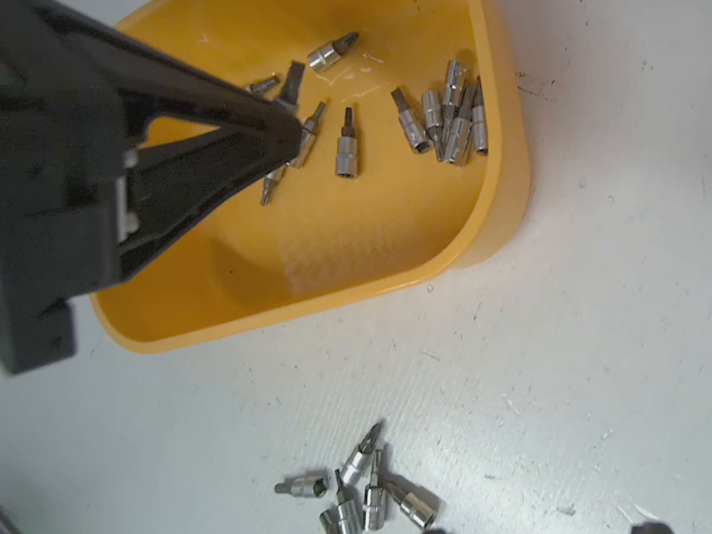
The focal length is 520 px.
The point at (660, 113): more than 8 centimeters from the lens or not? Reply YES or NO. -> YES.
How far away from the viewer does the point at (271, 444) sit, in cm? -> 32.0
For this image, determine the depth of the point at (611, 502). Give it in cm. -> 20.9
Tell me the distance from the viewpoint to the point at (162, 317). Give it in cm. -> 32.9
